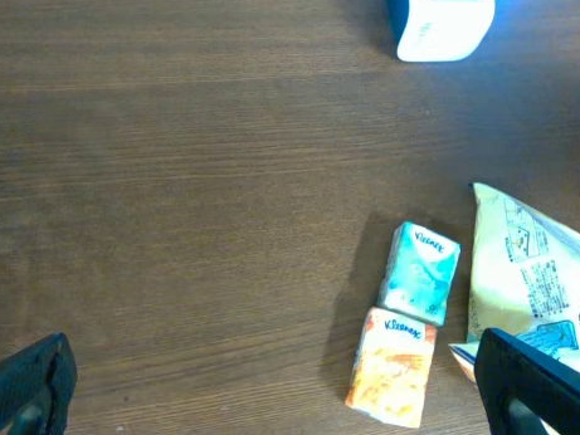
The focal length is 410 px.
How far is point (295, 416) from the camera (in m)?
0.312
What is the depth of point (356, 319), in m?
0.343
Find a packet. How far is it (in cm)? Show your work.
Location: (423, 257)
Edge pixels: (409, 315), (430, 231)
Size in the image = √((430 - 409)² + (315 - 231)²) = 87 px
Physical size ≈ 7.3 cm
Depth = focal length · physical size / size in the image = 410 · 7.3 / 87 = 34.4 cm
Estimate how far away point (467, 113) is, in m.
0.431
